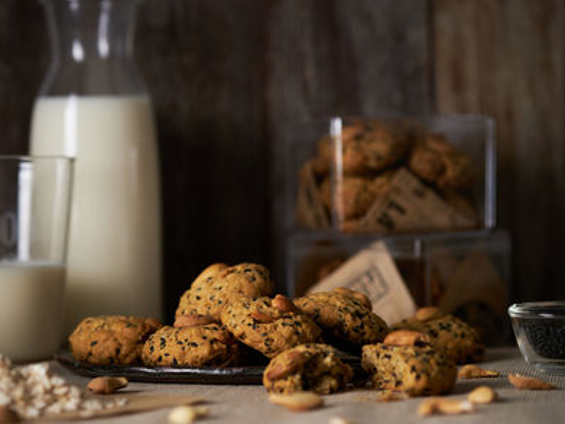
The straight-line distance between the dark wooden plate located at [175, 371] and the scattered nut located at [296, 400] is 106 millimeters.
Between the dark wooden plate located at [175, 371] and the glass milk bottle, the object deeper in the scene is the glass milk bottle.
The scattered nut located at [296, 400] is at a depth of 838 millimeters.
